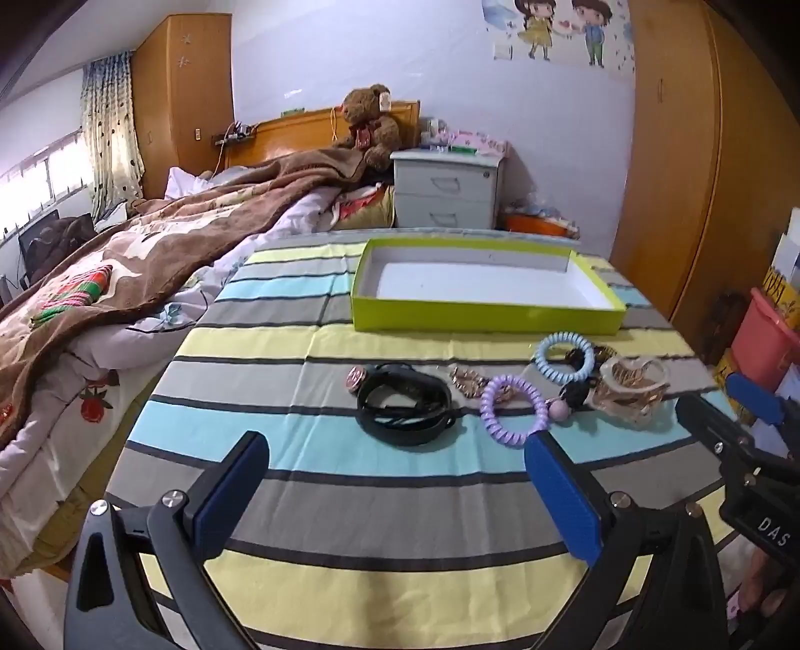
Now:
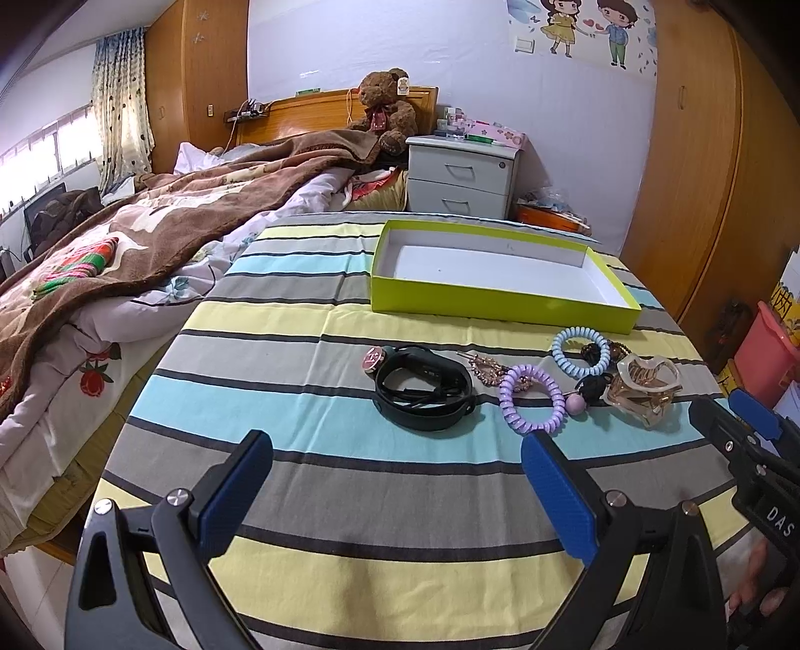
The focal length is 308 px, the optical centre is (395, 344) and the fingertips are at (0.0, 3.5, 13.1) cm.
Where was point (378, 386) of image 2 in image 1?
[360, 404]
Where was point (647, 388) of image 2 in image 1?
[634, 389]
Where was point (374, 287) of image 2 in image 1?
[355, 307]
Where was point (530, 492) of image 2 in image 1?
[516, 500]
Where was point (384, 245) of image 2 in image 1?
[367, 264]
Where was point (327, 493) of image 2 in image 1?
[314, 508]
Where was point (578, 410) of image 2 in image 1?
[562, 416]
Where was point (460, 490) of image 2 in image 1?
[442, 501]
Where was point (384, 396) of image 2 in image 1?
[366, 413]
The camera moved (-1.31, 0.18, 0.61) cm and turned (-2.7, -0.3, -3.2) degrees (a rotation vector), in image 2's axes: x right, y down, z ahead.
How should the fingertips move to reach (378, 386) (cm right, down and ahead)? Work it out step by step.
In image 1: (360, 404)
Lens distortion: small
Corrected for the turn = (360, 404) rotated by (2.7, 0.3, 3.2) degrees = (359, 387)
Parallax in x = 359 - 378 = -19 px
Pixels from centre = 359 - 395 = -36 px
Depth = (focal length * move right - pixels from centre * move ahead) / parallax = (308 * (-1.31) - (-36) * 0.61) / (-19) = (-403.48 - (-21.96)) / (-19) = -381.52 / (-19) = 20.1 cm
Right of the camera = (x - centre x) * depth / focal length = (378 - 395) * 20.1 / 308 = -1.1 cm
Down from the camera = (y - centre y) * depth / focal length = (386 - 344) * 20.1 / 308 = 2.7 cm
Offset = (right, down, depth) - fingertips = (-1.1, 2.7, 20.1) - (0.0, 3.5, 13.1) = (-1.1, -0.8, 7.0) cm
Between the fingers? no
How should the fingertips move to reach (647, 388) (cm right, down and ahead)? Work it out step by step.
In image 1: (634, 389)
Lens distortion: too large to triangulate
Estimated depth: about 16.8 cm
Right of the camera: about 18.5 cm
Down from the camera: about 3.2 cm
Offset = (right, down, depth) - fingertips = (18.5, 3.2, 16.8) - (0.0, 3.5, 13.1) = (18.5, -0.3, 3.7) cm
Between the fingers? no
